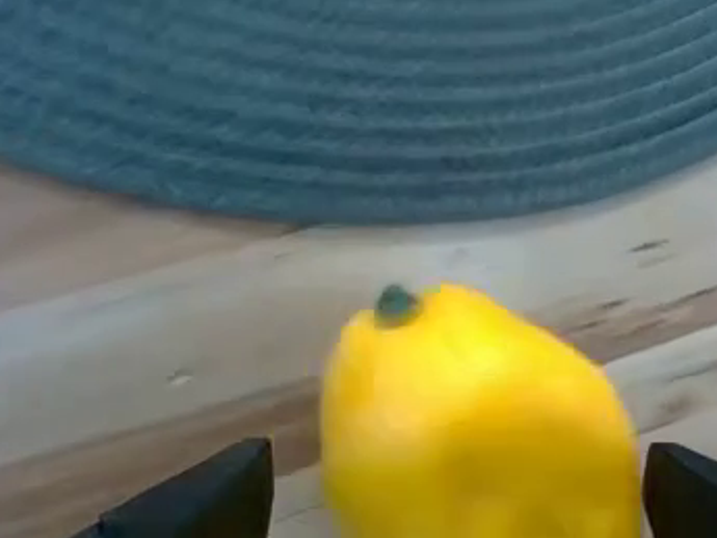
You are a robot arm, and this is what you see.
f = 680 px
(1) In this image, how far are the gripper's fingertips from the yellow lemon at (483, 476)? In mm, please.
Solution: Looks like 6 millimetres.
